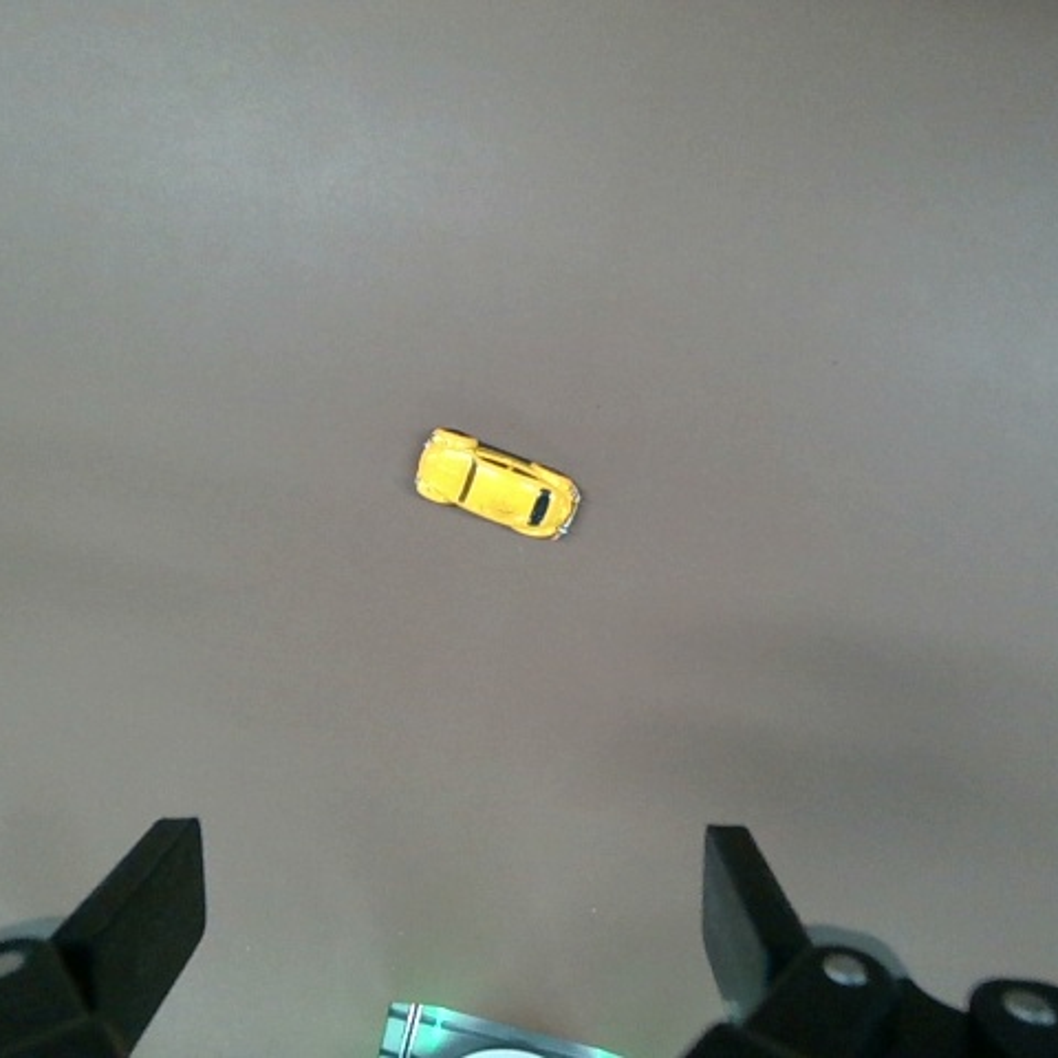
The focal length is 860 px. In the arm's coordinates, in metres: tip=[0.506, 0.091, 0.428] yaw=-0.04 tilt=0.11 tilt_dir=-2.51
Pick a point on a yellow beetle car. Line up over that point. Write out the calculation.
Yellow beetle car: at (527, 497)
Going straight down, the gripper lands at: (545, 511)
Gap right in the picture ≈ -0.010 m
Gap up in the picture ≈ 0.010 m
Picture right, in the arm's axes = (cos(yaw), sin(yaw)) = (cos(-0.04), sin(-0.04)) = (0.999, -0.040)
Picture up, in the arm's axes = (-sin(yaw), cos(yaw)) = (0.040, 0.999)
Move = gap right × picture right + gap up × picture up = -0.010 × (0.999, -0.040) + 0.010 × (0.040, 0.999) = (-0.010, 0.010) m
Goal = tip + move = (0.506, 0.091) + (-0.010, 0.010) = (0.496, 0.101) m
Distance to move = √((-0.010)² + 0.010²) = 0.014 m
Lined up before moving (within 0.02 m)? 0.014 < 0.02, so yes
